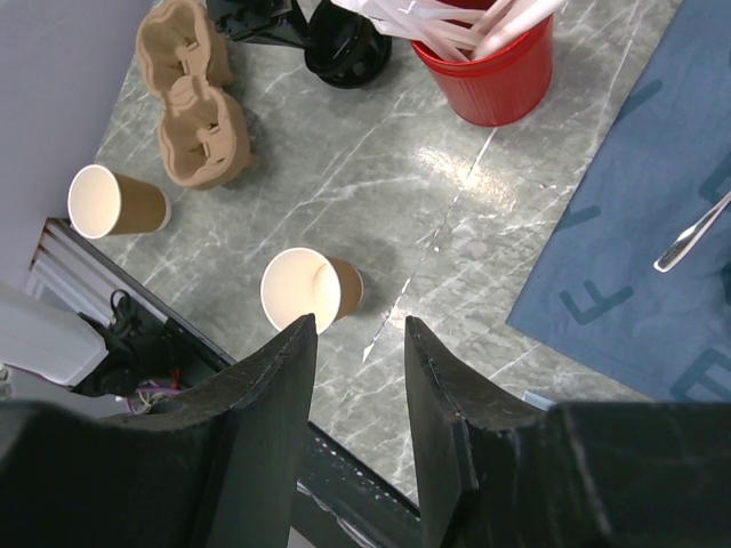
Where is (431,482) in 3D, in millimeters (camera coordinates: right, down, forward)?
(11, 39, 82)

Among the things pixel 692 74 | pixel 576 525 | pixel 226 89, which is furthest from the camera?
pixel 226 89

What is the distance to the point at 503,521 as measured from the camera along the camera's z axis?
0.158 feet

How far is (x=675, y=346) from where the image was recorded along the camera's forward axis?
399 millimetres

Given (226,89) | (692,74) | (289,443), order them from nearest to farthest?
1. (289,443)
2. (692,74)
3. (226,89)

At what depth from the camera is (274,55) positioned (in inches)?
21.42

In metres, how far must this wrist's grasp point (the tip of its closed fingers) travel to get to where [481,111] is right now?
0.325

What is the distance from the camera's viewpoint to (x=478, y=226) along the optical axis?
1.521 feet

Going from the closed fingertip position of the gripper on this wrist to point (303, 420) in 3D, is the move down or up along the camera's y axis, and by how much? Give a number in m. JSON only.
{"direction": "down", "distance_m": 0.025}

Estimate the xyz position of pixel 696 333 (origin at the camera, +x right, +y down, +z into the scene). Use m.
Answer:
(0.286, 0.055, 0.394)

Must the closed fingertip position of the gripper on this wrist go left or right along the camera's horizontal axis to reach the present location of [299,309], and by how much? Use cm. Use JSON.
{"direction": "left", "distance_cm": 7.4}

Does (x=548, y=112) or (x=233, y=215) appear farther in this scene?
(x=233, y=215)

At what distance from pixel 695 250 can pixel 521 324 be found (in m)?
0.163

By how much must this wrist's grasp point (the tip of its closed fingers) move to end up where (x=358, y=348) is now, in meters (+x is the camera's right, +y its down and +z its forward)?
(-0.013, 0.070, 0.366)

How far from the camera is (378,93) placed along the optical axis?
1.633 feet

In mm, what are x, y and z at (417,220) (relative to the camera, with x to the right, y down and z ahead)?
(47, -55, 486)

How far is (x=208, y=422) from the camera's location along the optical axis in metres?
0.064

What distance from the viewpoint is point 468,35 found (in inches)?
13.54

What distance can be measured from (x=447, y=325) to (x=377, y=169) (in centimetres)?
18.8

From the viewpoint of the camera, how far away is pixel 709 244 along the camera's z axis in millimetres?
387

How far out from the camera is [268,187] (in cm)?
55.2

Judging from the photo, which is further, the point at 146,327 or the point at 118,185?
the point at 146,327

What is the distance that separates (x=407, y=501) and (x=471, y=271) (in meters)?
0.269

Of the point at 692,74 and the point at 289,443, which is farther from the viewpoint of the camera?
the point at 692,74

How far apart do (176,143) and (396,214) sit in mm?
277

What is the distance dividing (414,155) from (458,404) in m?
0.435

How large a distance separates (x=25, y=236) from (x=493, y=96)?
710 mm
